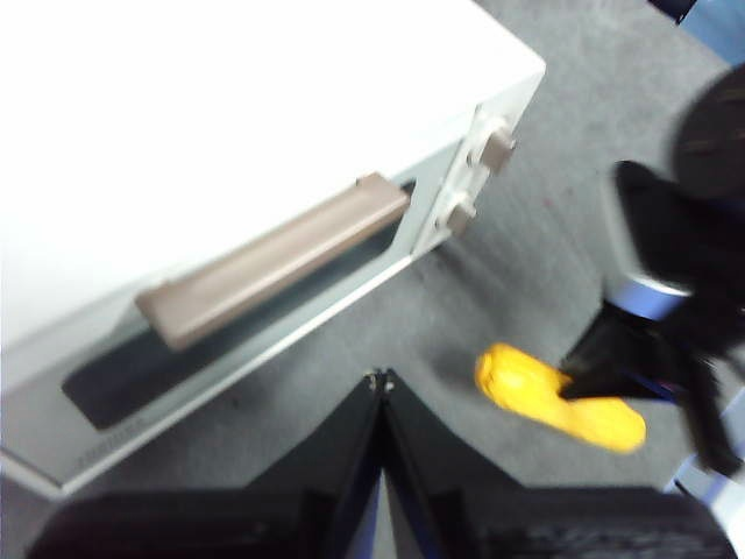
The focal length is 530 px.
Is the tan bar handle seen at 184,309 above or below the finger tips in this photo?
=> above
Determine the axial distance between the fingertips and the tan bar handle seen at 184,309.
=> 0.09 m
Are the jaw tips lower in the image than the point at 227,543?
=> no
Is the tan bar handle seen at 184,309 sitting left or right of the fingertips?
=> left
